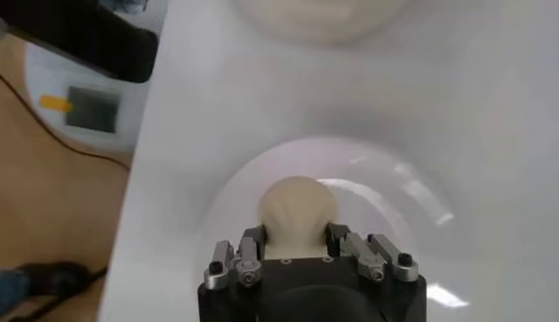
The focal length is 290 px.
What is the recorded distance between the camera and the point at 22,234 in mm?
1056

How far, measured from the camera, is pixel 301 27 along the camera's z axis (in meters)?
0.381

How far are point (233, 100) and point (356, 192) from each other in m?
0.196

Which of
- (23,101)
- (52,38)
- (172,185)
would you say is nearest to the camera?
(172,185)

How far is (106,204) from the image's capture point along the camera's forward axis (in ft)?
3.544

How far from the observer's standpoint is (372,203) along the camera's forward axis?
35.7cm

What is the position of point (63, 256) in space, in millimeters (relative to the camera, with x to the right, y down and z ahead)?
(-812, 334, 1056)

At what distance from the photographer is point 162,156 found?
0.362m

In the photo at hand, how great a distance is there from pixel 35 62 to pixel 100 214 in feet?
1.782

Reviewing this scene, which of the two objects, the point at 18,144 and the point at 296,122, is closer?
the point at 296,122

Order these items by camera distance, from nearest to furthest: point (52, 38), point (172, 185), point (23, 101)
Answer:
point (172, 185)
point (52, 38)
point (23, 101)

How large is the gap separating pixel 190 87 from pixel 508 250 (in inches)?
18.20

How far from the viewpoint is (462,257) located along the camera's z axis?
1.199ft

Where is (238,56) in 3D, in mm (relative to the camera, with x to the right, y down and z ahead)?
(-58, -144, 377)

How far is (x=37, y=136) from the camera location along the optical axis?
1069 mm

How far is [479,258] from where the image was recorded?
36.6 centimetres

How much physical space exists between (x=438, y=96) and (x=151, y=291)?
0.444 m

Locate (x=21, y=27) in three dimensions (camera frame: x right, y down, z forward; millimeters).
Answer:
(-556, -296, 610)

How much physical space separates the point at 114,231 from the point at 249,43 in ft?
3.273

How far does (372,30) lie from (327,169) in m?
0.203

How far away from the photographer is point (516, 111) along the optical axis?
0.385 meters

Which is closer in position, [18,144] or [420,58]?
[420,58]

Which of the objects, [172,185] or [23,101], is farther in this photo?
[23,101]
